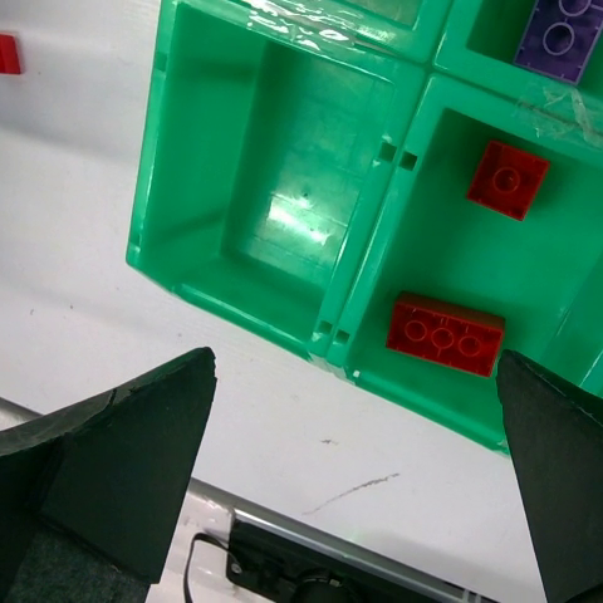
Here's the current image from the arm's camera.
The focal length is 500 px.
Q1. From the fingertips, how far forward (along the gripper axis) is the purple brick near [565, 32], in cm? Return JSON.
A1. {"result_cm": 15.0}

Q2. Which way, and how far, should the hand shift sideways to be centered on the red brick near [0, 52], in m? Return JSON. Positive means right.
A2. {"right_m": -0.241}

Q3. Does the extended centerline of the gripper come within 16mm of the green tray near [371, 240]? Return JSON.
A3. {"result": false}

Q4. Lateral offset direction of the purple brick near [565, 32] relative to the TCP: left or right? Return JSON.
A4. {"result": "right"}

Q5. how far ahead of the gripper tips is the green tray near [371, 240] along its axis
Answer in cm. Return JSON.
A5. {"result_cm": 7.9}

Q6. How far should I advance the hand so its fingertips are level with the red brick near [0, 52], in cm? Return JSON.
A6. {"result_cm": 24.7}

